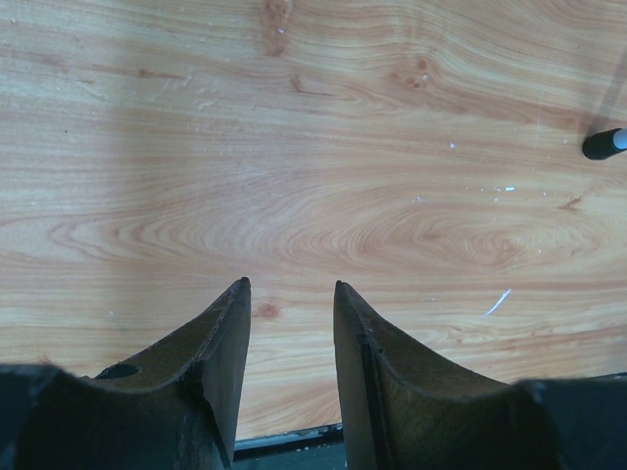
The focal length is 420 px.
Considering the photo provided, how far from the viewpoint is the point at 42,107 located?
0.597ft

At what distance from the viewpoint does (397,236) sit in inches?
11.58

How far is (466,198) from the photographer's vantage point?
1.001ft

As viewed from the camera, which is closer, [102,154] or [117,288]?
[102,154]

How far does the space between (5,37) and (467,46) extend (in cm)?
23.7

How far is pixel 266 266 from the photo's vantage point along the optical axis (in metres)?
0.262

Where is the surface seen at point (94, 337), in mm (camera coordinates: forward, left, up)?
(236, 126, -59)

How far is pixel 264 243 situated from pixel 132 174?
8.4 cm

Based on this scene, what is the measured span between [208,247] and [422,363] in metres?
0.182

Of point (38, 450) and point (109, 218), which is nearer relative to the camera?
point (38, 450)

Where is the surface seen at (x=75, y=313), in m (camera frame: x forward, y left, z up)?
(0.226, 0.131, -0.044)

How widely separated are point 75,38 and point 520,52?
253 mm

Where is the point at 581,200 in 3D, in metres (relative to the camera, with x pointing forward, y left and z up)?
(0.356, -0.220, 0.028)

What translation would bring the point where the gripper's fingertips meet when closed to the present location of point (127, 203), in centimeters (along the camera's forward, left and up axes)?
(6.5, 8.8, 3.5)

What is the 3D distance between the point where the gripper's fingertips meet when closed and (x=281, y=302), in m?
0.132

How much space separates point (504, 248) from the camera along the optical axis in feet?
1.125

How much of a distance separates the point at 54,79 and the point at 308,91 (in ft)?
0.396

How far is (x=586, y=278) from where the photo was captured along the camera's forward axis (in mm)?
407

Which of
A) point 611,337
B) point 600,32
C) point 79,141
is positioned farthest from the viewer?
point 611,337

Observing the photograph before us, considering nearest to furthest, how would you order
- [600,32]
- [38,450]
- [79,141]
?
[38,450] < [79,141] < [600,32]

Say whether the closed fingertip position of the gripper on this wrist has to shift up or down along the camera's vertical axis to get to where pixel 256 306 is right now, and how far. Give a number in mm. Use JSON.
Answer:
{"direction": "down", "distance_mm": 28}

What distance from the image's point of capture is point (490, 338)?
38.6 cm

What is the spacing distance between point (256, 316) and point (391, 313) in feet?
0.355

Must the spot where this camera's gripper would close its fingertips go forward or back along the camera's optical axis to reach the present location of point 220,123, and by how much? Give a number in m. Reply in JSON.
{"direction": "forward", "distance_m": 0.067}

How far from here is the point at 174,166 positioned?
0.216 m

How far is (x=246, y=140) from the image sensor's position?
0.739ft
